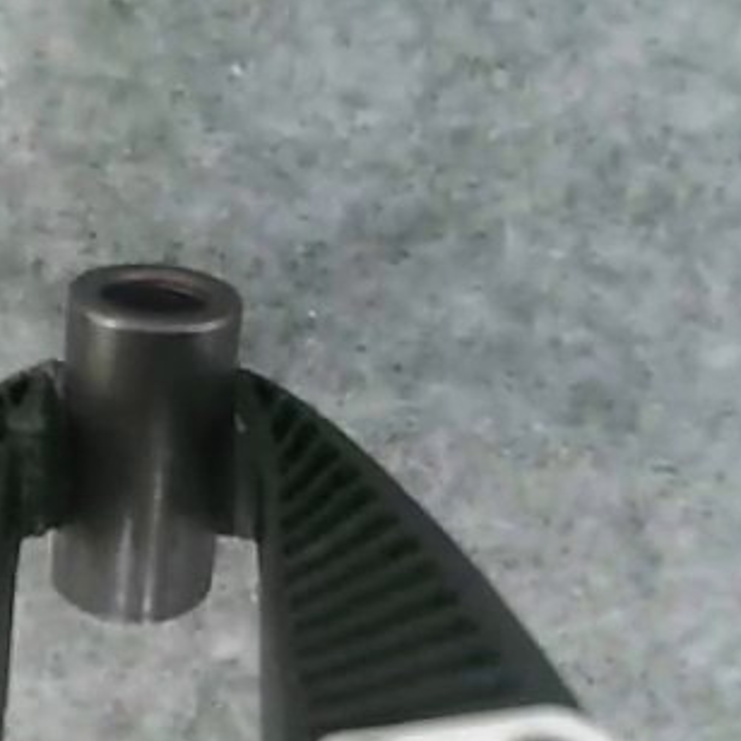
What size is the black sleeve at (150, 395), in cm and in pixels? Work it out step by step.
Physical span ≈ 3.8 cm
Edge pixels: (150, 265), (150, 619)
Span in pixels = 619 − 265 = 354 px
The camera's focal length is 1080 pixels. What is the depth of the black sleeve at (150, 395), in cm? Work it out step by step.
Depth = focal length × physical span ÷ span in pixels = 1080 × 3.8 ÷ 354 = 11.6 cm
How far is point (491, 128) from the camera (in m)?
0.126
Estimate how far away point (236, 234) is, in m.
0.129
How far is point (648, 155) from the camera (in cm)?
12.5
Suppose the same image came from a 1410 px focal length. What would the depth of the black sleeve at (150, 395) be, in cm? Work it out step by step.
Depth = focal length × physical span ÷ span in pixels = 1410 × 3.8 ÷ 354 = 15.1 cm
